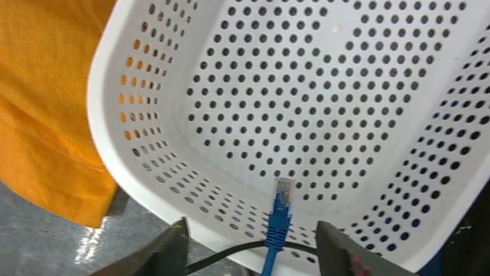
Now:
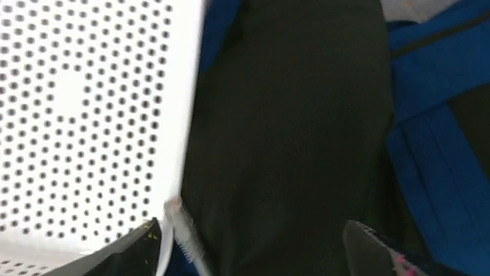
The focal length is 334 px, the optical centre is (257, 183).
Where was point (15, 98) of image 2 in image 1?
[280, 12]
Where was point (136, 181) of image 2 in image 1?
[362, 148]
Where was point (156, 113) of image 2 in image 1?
[412, 86]
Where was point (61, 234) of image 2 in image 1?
[262, 173]
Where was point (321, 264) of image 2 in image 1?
out of view
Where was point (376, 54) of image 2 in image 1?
out of view
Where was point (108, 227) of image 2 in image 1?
[313, 184]
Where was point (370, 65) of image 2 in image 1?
out of view
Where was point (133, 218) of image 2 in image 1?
[342, 184]
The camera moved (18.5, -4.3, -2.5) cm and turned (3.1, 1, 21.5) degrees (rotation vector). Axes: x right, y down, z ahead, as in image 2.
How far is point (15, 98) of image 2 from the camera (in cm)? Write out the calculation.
Match in image 1: (280, 12)
Lens distortion: small
Without the rotation = (280, 12) rotated by (-3.1, -1, -21.5) degrees = (214, 38)
Parallax in x = 214 - 15 = 199 px
Pixels from centre = 214 - 257 = -43 px
Depth = (focal length * move right - pixels from centre * move ahead) / parallax = (334 * 18.5 - (-43) * (-2.5)) / 199 = (6179 - 107.5) / 199 = 6071.5 / 199 = 30.5 cm
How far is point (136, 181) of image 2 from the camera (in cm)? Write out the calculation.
Match in image 1: (362, 148)
Lens distortion: small
Without the rotation = (362, 148) rotated by (-3.1, -1, -21.5) degrees = (339, 131)
Parallax in x = 339 - 136 = 203 px
Pixels from centre = 339 - 257 = 82 px
Depth = (focal length * move right - pixels from centre * move ahead) / parallax = (334 * 18.5 - 82 * (-2.5)) / 203 = (6179 - (-205)) / 203 = 6384 / 203 = 31.4 cm
